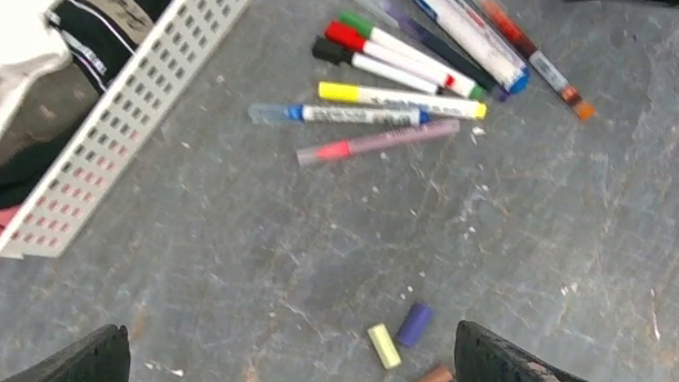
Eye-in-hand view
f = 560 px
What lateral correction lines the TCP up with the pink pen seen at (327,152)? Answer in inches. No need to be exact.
1in right
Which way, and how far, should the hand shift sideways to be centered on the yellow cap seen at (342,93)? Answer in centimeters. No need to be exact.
4cm right
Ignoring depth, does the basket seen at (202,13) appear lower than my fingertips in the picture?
no
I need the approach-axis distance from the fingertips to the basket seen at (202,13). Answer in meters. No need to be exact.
about 0.31m
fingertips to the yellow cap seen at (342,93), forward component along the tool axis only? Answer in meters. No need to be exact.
about 0.28m
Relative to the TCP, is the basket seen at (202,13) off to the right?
no
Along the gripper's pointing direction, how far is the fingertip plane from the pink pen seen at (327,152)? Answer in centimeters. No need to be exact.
about 24cm
